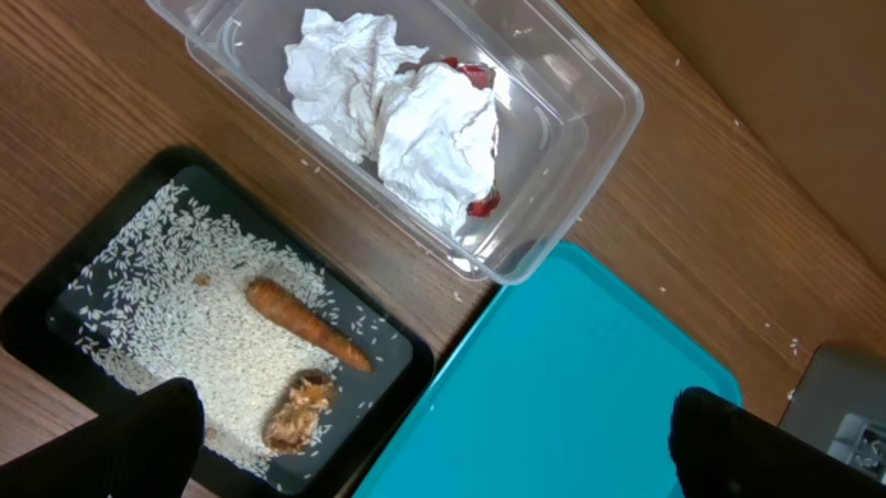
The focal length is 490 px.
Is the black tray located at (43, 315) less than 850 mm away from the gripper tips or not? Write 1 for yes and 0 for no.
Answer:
1
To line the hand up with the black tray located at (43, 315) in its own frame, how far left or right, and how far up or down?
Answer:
296 mm to the left; 143 mm down
